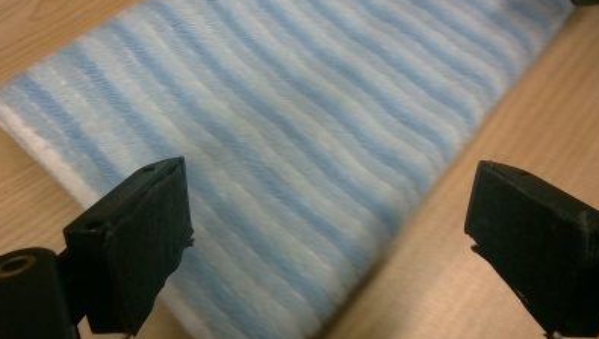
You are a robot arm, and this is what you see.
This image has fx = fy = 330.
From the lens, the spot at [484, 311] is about 12.5cm away.
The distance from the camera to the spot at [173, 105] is 14.5cm.
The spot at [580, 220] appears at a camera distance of 6.2cm.
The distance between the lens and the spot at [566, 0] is 18.7cm.
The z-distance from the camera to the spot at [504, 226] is 7.9cm.
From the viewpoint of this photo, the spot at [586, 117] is 16.1cm away.
